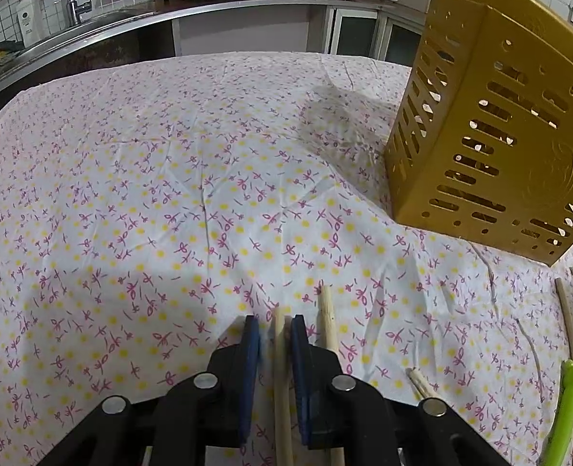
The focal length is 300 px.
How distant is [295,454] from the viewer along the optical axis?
0.09 metres

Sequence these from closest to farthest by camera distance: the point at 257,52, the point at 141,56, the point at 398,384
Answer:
the point at 398,384, the point at 257,52, the point at 141,56

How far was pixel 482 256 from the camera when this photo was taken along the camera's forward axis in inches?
6.07

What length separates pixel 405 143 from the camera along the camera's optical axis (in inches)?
6.54

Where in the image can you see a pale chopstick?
(283,409)

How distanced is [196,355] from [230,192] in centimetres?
9.0

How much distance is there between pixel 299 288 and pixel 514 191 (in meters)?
0.13

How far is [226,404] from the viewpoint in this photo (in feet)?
0.23

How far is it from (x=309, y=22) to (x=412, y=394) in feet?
3.98

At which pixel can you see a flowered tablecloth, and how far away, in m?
(130, 178), 0.165 m

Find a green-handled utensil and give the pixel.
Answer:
(560, 423)

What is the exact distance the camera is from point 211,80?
25.6 cm

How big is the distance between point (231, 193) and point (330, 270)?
0.224ft

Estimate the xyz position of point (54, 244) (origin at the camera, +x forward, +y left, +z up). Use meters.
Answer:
(0.130, 0.131, -0.004)

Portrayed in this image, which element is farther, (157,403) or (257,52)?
(257,52)

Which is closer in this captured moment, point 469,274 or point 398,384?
point 398,384

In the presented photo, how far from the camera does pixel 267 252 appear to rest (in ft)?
0.46

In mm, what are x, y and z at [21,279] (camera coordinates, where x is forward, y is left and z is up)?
(114, 147, -23)

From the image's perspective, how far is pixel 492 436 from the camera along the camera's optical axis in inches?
3.58

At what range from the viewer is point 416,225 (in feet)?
0.54

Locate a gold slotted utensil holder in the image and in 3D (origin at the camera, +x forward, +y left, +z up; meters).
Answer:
[509,140], at (0.112, -0.111, 0.048)
